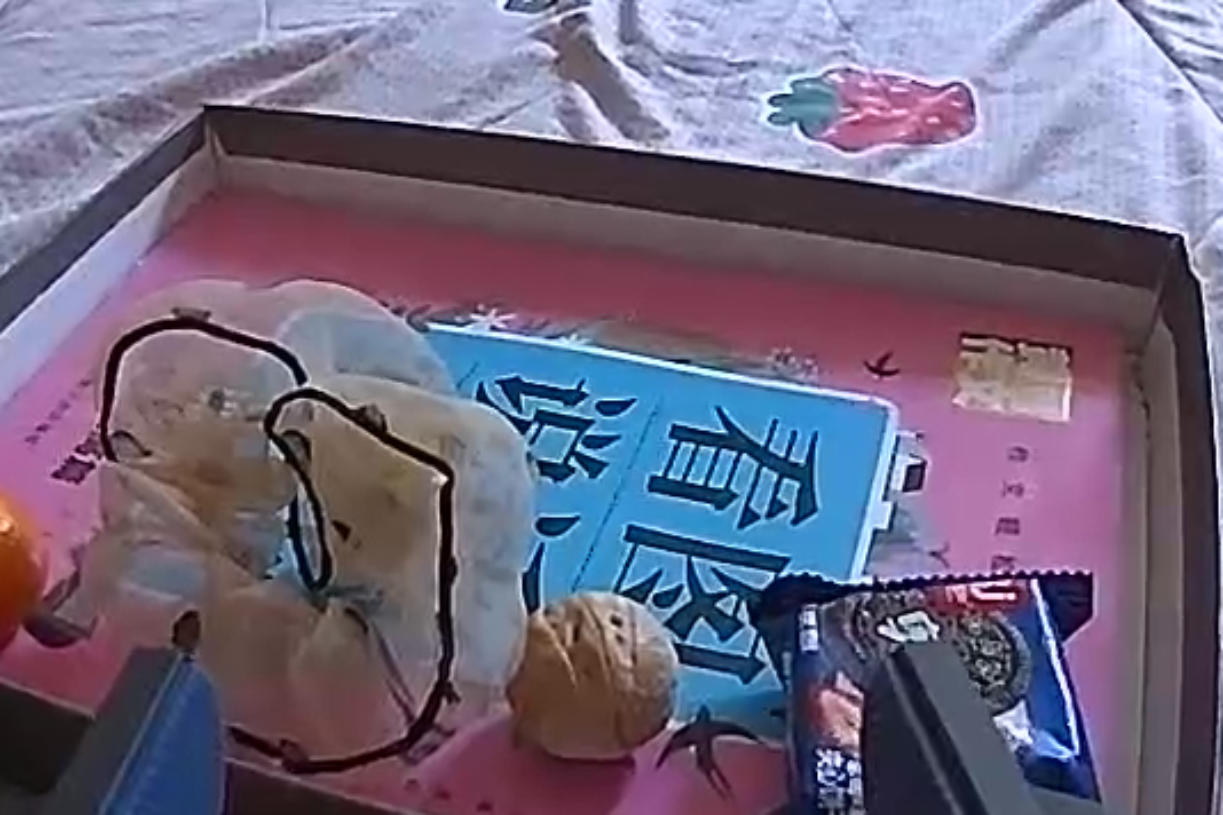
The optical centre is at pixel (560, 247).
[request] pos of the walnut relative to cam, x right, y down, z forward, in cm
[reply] (0.8, 6.5, 24.7)
